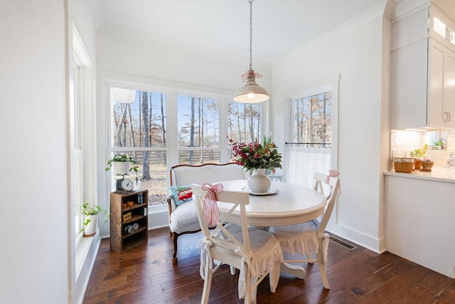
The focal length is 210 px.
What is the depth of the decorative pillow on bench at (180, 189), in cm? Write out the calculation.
Endpoints: (170, 195), (191, 195)
Physical size ≈ 25.4 cm
Apparent size = 191 - 170 = 21 px
Distance from the camera = focal length * physical size / apparent size = 210 * 25.4 / 21 = 254.0 cm
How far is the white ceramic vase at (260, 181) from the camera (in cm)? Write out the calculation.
Endpoints: (259, 168), (259, 193)
Physical size ≈ 22.4 cm
Apparent size = 193 - 168 = 25 px
Distance from the camera = focal length * physical size / apparent size = 210 * 22.4 / 25 = 188.2 cm
